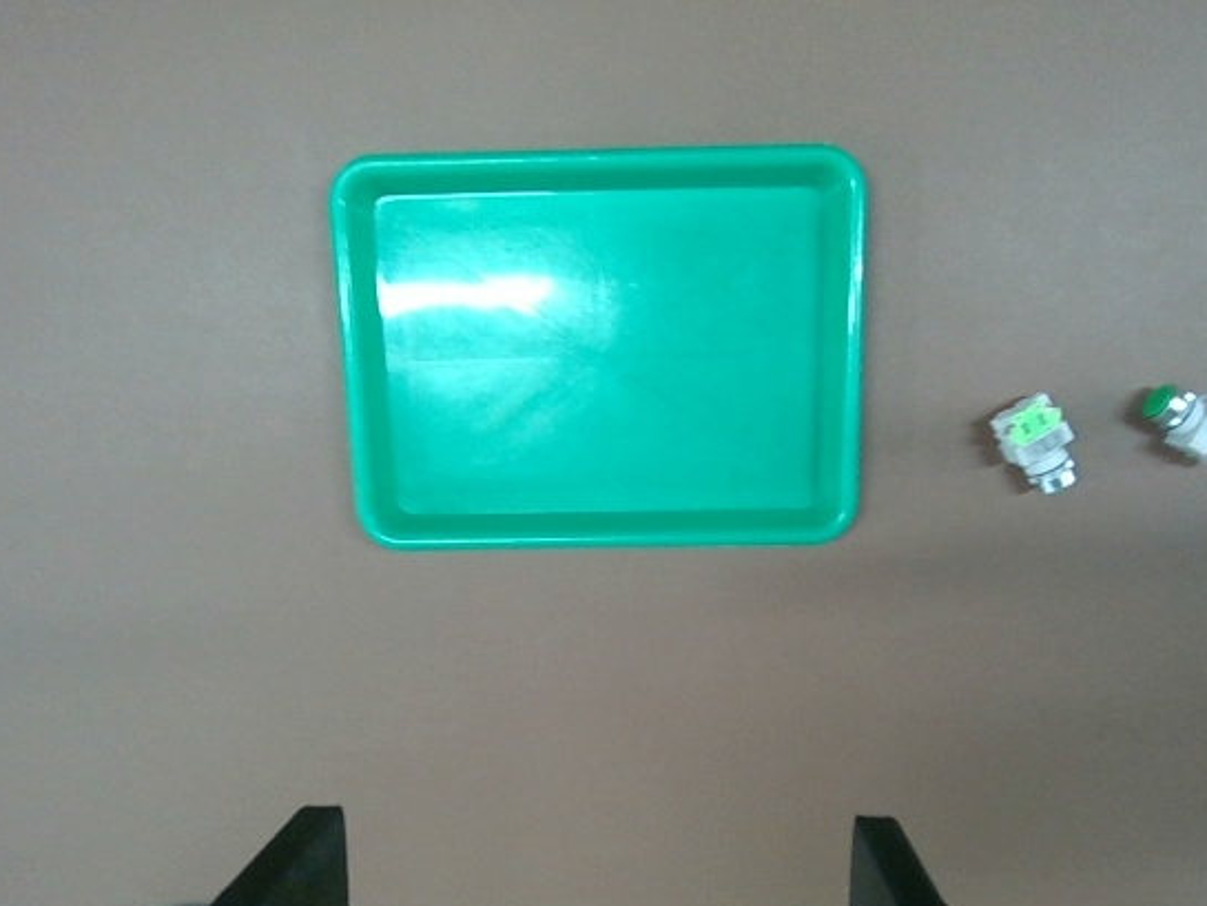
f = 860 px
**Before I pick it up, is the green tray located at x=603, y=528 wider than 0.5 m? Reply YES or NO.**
NO

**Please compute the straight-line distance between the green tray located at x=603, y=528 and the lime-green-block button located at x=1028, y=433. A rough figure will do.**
0.29 m or so.

